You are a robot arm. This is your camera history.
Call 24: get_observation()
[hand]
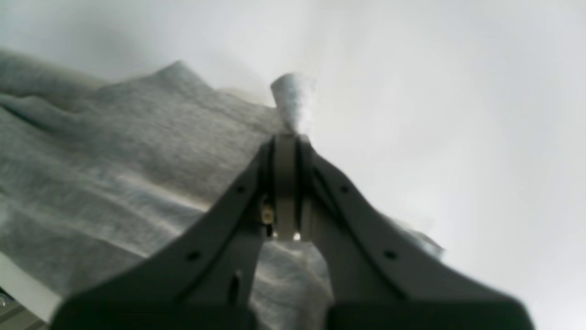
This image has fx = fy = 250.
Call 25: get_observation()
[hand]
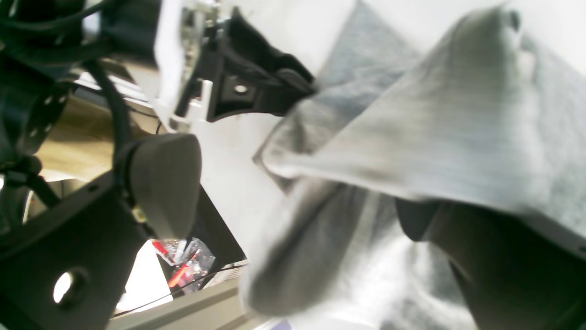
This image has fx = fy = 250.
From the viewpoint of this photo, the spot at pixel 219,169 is 27 centimetres away.
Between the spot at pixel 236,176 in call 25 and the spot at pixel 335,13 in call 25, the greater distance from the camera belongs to the spot at pixel 236,176 in call 25.
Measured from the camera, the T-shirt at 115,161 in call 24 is 18 centimetres away.
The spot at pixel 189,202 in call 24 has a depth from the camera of 18 centimetres.
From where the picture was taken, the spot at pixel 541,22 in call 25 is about 15 centimetres away.
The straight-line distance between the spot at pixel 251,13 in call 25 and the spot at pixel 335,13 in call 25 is 10 centimetres.
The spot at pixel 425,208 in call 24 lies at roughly 21 centimetres from the camera.
